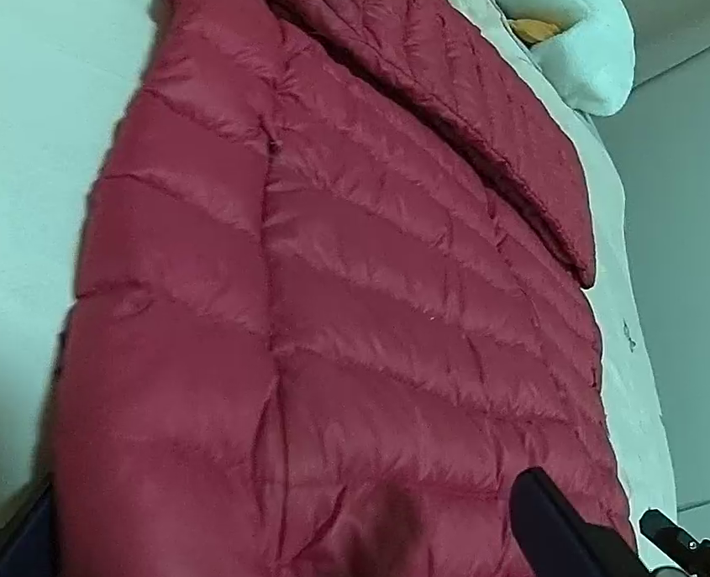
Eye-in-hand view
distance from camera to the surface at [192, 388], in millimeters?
109 mm.
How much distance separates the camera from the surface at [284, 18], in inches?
Approximately 9.1 in.
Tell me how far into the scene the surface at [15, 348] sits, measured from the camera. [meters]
I'd say 0.102 m.
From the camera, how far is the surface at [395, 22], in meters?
0.274 m, roughly.
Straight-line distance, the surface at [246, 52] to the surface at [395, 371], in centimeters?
~13.4 cm
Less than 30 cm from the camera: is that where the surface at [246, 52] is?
yes
